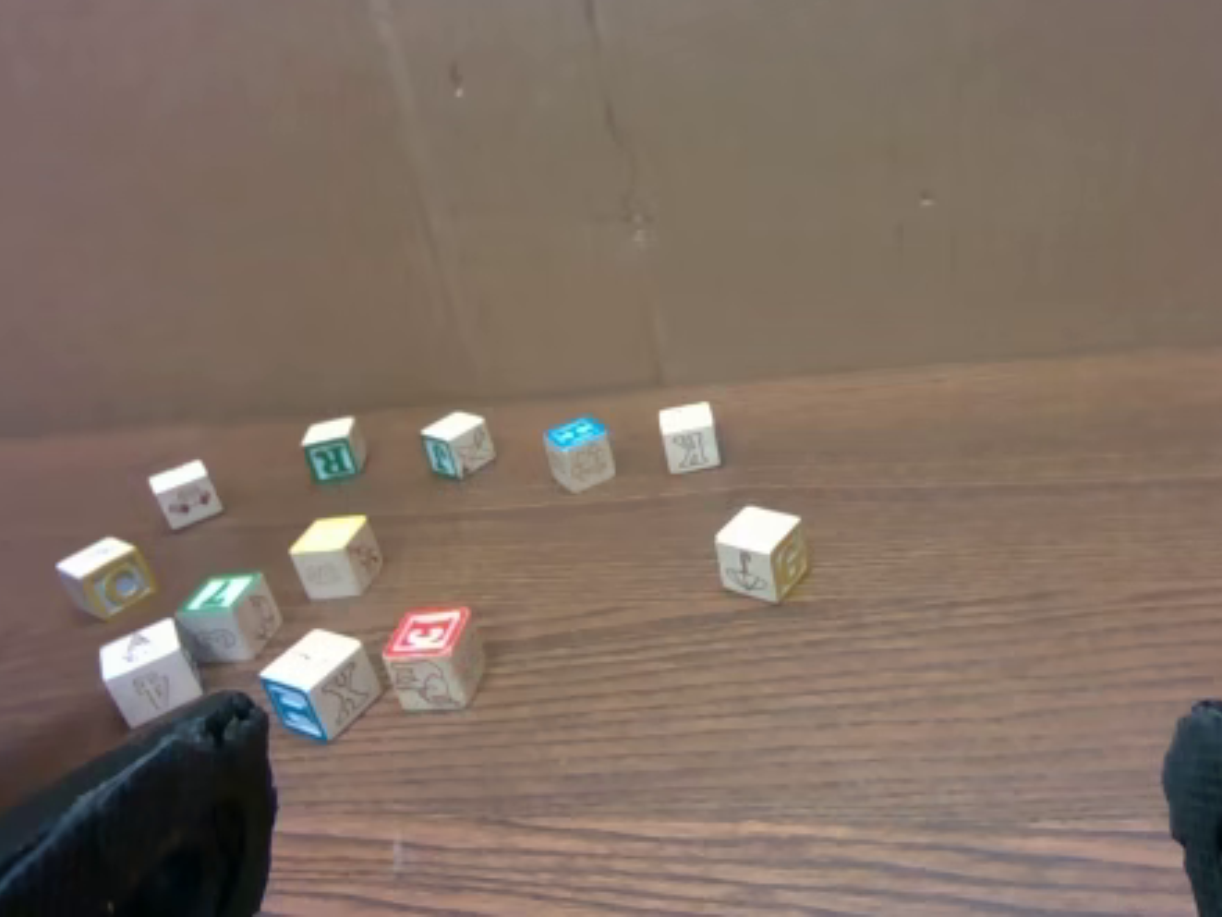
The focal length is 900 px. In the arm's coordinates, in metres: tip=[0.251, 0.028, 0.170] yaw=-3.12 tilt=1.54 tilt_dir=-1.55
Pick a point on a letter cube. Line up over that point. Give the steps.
Letter cube: pixel (320, 680)
Going straight down, the gripper lands: below the image
Offset right in the image ≈ -0.195 m
Offset up in the image ≈ 0.204 m
Image right, in the arm's axes = (cos(yaw), sin(yaw)) = (cos(-3.12), sin(-3.12)) = (-1.000, -0.022)
Image up, in the arm's axes = (-sin(yaw), cos(yaw)) = (0.022, -1.000)
Move = offset right × image right + offset up × image up = -0.195 × (-1.000, -0.022) + 0.204 × (0.022, -1.000) = (0.199, -0.200) m
New position = tip + move = (0.251, 0.028) + (0.199, -0.200) = (0.450, -0.172) m
Distance to move = √(0.199² + (-0.200)²) = 0.282 m
Lined up before moving (within 0.02 m)? 0.282 ≥ 0.02, so no
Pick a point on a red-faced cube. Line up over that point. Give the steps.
Red-faced cube: pixel (436, 649)
Going straight down, the gripper lands: below the image
Offset right in the image ≈ -0.149 m
Offset up in the image ≈ 0.214 m
Image right, in the arm's axes = (cos(yaw), sin(yaw)) = (cos(-3.12), sin(-3.12)) = (-1.000, -0.022)
Image up, in the arm's axes = (-sin(yaw), cos(yaw)) = (0.022, -1.000)
Move = offset right × image right + offset up × image up = -0.149 × (-1.000, -0.022) + 0.214 × (0.022, -1.000) = (0.154, -0.211) m
New position = tip + move = (0.251, 0.028) + (0.154, -0.211) = (0.405, -0.183) m
Distance to move = √(0.154² + (-0.211)²) = 0.261 m
Lined up before moving (within 0.02 m)? 0.261 ≥ 0.02, so no
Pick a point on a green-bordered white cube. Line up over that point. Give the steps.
Green-bordered white cube: pixel (228, 616)
Going straight down, the gripper lands: below the image
Offset right in the image ≈ -0.265 m
Offset up in the image ≈ 0.260 m
Image right, in the arm's axes = (cos(yaw), sin(yaw)) = (cos(-3.12), sin(-3.12)) = (-1.000, -0.022)
Image up, in the arm's axes = (-sin(yaw), cos(yaw)) = (0.022, -1.000)
Move = offset right × image right + offset up × image up = -0.265 × (-1.000, -0.022) + 0.260 × (0.022, -1.000) = (0.271, -0.254) m
New position = tip + move = (0.251, 0.028) + (0.271, -0.254) = (0.522, -0.226) m
Distance to move = √(0.271² + (-0.254)²) = 0.371 m
Lined up before moving (within 0.02 m)? 0.371 ≥ 0.02, so no
